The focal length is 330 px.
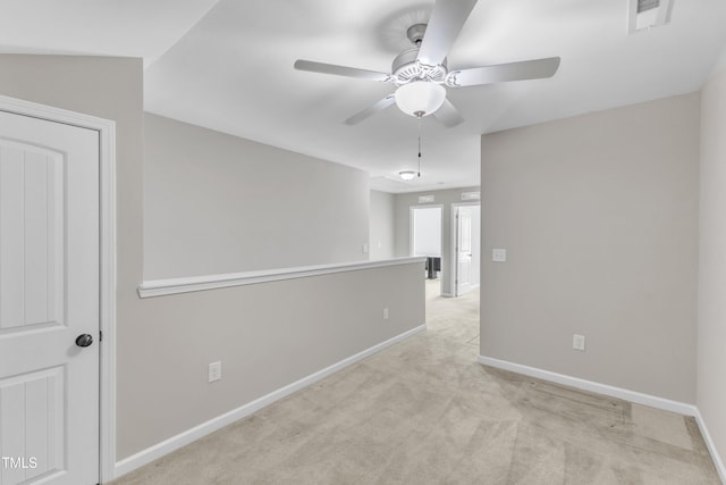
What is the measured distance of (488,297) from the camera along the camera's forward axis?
345cm

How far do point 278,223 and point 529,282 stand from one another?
2.88 m

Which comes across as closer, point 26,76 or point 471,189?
point 26,76

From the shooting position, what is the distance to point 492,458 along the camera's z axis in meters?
2.01

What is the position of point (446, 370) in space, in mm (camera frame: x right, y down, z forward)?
(826, 1270, 3287)

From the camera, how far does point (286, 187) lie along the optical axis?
423 centimetres

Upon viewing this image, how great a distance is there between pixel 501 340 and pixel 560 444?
1.28 m

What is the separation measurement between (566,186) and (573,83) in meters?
0.98

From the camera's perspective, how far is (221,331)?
7.56 ft

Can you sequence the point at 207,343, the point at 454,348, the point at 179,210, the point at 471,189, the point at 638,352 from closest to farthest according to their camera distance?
the point at 207,343 < the point at 638,352 < the point at 179,210 < the point at 454,348 < the point at 471,189

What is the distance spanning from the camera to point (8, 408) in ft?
4.95

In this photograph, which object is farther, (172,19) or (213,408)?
(213,408)

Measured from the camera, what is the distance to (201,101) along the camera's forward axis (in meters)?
2.68

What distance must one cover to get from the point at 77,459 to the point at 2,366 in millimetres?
614

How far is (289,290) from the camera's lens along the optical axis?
2.78 metres

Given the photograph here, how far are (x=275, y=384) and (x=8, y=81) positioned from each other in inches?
93.6

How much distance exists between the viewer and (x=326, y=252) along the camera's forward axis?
4883 millimetres

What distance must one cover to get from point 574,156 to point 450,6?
237 cm

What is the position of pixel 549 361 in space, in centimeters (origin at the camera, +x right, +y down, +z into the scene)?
(174, 111, 310)

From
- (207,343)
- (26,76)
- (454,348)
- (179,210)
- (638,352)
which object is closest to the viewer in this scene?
(26,76)

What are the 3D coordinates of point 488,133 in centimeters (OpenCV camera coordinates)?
(128, -111, 339)

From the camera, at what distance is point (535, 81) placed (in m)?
2.27

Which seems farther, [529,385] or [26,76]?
[529,385]
